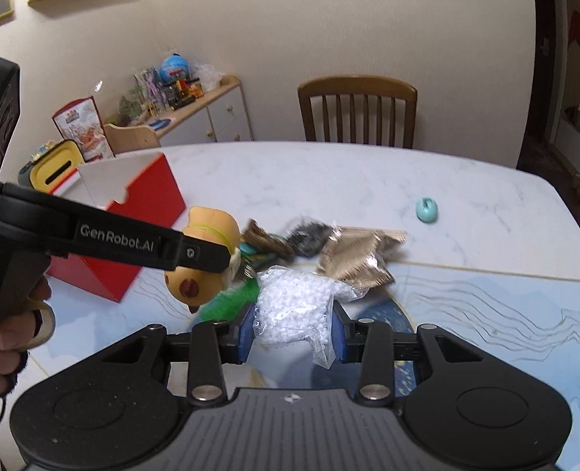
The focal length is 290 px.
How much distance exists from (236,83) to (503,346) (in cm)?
126.6

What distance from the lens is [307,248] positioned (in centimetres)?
33.3

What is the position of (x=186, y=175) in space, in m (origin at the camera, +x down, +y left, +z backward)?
(-0.126, 0.214, -0.563)

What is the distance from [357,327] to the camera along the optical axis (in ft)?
0.324

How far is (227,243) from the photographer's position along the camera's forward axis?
7.75 inches

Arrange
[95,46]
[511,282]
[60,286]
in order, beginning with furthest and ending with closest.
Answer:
[95,46]
[60,286]
[511,282]

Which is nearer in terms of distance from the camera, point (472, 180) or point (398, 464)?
point (398, 464)

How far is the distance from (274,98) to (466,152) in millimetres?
885

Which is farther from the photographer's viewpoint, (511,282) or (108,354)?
(511,282)

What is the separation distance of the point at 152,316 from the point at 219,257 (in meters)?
0.202

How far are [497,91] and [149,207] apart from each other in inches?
49.37

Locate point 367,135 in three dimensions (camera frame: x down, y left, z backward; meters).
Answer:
(-0.401, -0.311, -1.075)

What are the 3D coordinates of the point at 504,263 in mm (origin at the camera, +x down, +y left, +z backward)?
(34, -268, -286)

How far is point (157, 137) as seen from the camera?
2.415ft

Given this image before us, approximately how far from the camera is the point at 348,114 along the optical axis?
105.2 cm

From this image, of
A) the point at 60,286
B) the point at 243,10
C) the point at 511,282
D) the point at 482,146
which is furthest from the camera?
the point at 482,146

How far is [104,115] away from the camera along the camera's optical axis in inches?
30.33

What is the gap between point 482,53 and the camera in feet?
2.462

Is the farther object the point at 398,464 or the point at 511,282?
the point at 511,282

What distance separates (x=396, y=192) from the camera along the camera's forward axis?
0.419 m

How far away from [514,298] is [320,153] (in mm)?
419

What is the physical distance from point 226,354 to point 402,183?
0.421 meters

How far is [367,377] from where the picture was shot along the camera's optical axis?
0.203 feet
